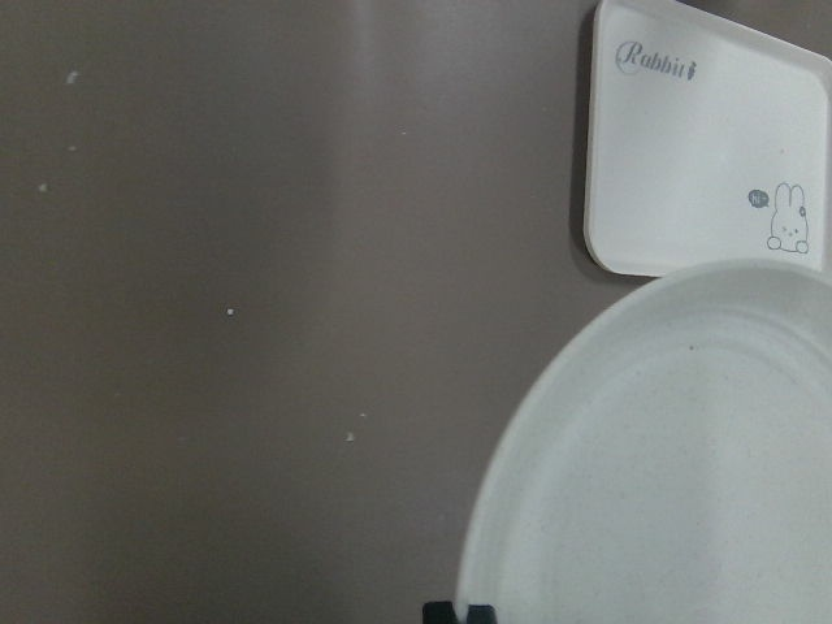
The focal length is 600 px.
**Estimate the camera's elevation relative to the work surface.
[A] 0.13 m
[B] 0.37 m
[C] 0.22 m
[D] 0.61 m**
B

